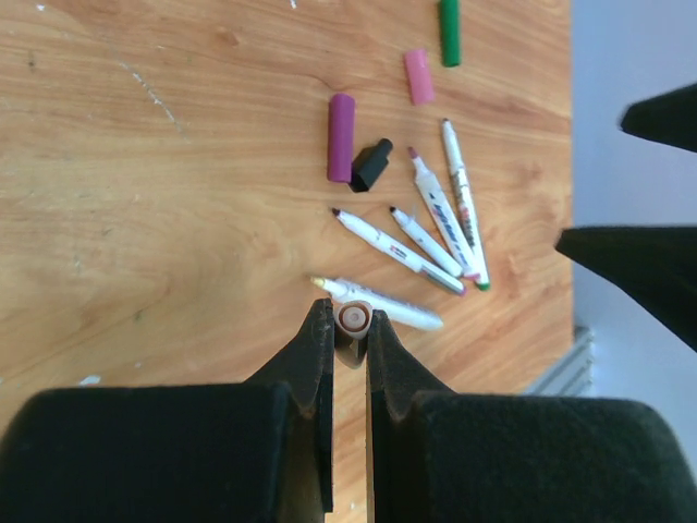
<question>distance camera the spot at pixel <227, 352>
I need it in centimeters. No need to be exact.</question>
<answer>18 cm</answer>
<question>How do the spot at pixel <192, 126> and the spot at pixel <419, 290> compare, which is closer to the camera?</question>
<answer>the spot at pixel <192, 126></answer>
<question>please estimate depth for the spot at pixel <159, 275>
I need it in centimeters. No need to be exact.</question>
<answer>16 cm</answer>
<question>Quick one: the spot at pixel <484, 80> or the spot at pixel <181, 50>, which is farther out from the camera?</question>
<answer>the spot at pixel <484, 80></answer>
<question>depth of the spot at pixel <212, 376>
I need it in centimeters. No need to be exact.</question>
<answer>18 cm</answer>
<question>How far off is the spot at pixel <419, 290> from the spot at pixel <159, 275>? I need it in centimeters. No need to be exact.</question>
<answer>16 cm</answer>
